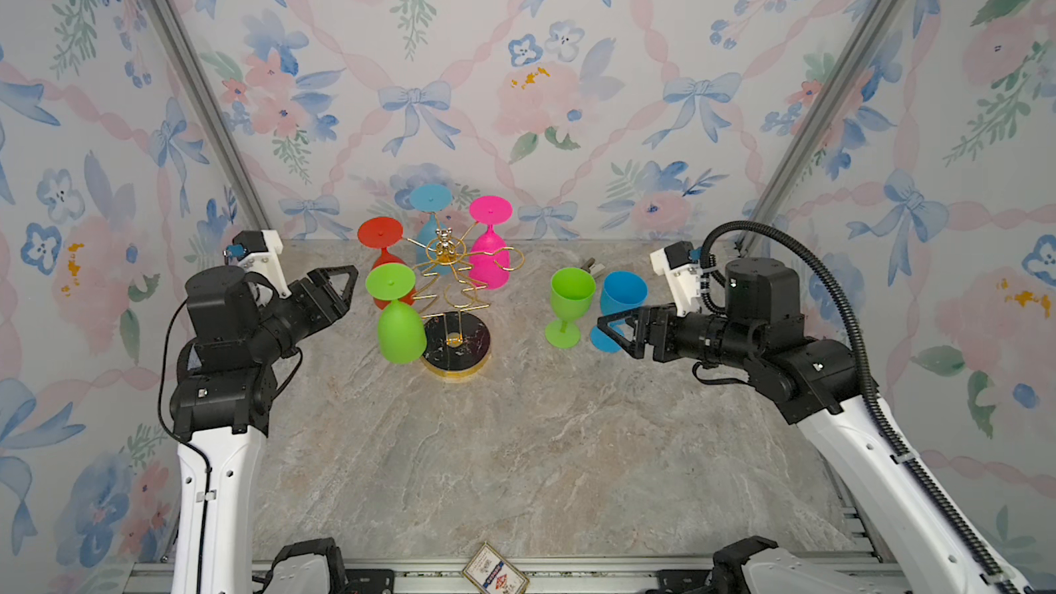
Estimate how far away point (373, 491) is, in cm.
86.2
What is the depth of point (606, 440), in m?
0.920
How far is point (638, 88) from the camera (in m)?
0.969
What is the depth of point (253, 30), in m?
0.878
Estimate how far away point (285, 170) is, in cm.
110.4
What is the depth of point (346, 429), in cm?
93.4
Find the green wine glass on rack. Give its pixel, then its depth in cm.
(401, 332), 81.8 cm
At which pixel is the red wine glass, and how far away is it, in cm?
(382, 233), 82.7 cm
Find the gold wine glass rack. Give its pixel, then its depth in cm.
(457, 340), 102.4 cm
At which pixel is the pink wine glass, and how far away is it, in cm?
(491, 253), 80.7 cm
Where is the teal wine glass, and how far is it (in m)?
(430, 199), 0.881 m
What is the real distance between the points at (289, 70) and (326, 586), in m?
0.863
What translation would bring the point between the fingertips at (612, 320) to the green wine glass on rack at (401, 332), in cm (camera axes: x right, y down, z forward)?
-31.5, 2.6, 12.3
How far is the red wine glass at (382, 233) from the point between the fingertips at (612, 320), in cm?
39.7
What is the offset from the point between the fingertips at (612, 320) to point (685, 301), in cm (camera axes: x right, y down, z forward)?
7.0, -2.8, -7.8
